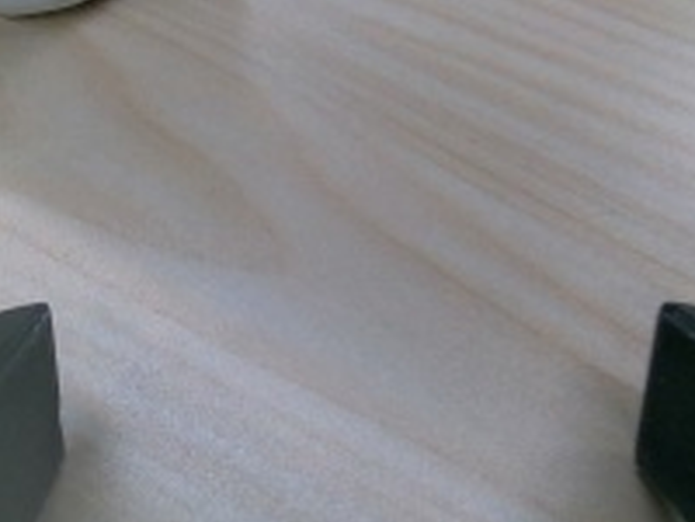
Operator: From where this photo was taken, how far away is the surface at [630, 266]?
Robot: 12 cm, roughly.
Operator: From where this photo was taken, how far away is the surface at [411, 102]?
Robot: 14 cm, roughly.
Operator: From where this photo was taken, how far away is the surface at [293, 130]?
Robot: 13 cm, roughly.
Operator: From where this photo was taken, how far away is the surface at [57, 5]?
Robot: 14 cm, roughly.
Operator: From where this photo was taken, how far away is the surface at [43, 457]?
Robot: 9 cm, roughly.
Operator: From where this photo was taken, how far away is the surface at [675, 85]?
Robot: 14 cm, roughly.
